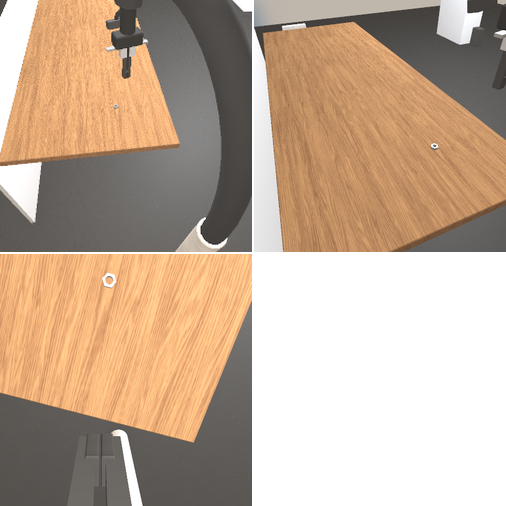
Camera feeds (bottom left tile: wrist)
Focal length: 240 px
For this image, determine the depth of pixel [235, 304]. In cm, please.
40.6 cm.
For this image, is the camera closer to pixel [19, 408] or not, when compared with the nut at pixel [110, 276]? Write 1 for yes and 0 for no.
0
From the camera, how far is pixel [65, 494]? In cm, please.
120.5 cm.
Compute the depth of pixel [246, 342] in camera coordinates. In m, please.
1.101 m.
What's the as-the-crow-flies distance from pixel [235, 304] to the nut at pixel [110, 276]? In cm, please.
21.0 cm.
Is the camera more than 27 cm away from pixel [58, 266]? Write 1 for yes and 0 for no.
1
